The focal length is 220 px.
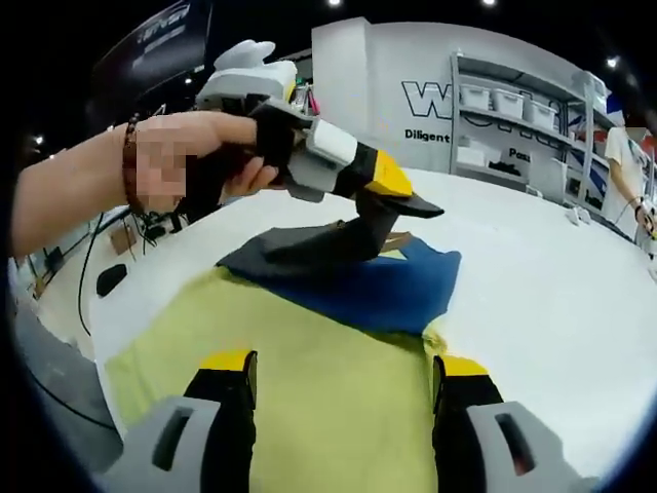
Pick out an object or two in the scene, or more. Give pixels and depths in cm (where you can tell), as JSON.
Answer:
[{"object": "garment", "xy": [339, 308], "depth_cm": 21.9}, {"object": "white counter", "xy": [554, 308]}, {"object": "dark sleeve", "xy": [308, 244]}]

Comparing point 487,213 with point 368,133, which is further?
point 368,133

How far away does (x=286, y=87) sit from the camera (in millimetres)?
118

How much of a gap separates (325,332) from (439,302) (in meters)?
0.12

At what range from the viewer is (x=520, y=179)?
132.9cm

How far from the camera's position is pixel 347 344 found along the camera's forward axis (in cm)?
18.4

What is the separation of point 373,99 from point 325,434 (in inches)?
108.60

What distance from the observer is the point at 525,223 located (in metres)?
0.41

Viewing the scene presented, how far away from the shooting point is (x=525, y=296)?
0.681 ft

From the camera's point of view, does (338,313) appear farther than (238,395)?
Yes

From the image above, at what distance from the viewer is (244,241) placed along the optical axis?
1.202ft

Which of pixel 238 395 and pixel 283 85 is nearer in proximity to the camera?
pixel 238 395

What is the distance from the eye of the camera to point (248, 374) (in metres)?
0.09

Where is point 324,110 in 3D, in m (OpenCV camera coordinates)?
(-0.194, -1.738, 2.148)

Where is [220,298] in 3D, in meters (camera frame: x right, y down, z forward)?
(-0.150, 0.052, 0.236)

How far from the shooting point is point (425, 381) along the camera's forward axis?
145mm

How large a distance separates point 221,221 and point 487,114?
2.09 meters

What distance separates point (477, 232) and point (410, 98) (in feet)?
7.96
